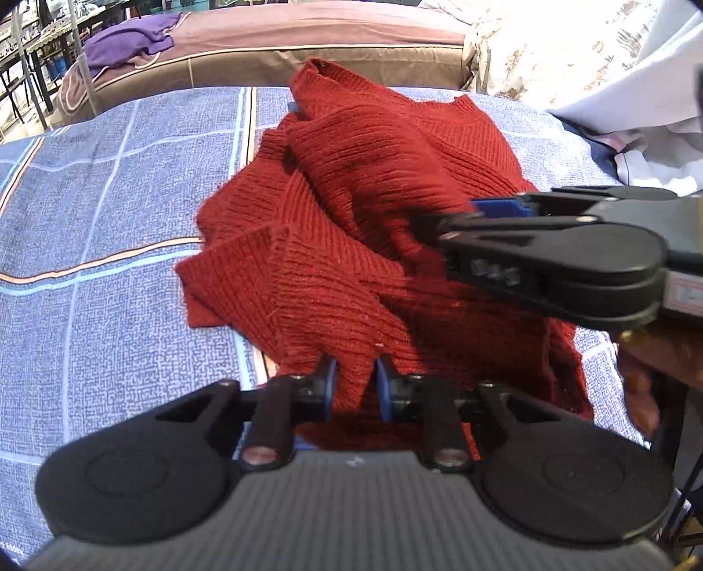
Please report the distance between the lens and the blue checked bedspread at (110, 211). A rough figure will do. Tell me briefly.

242 mm or so.

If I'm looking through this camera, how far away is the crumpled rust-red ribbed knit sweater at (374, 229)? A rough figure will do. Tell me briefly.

Roughly 201 mm.

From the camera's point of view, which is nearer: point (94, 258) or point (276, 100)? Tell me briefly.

Point (94, 258) is in front.

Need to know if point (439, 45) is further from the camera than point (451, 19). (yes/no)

No.

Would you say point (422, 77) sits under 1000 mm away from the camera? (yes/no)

Yes.

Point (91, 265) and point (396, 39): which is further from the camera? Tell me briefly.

Looks like point (396, 39).

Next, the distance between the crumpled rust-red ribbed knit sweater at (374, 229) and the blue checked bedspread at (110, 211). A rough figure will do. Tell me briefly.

252 mm or so.

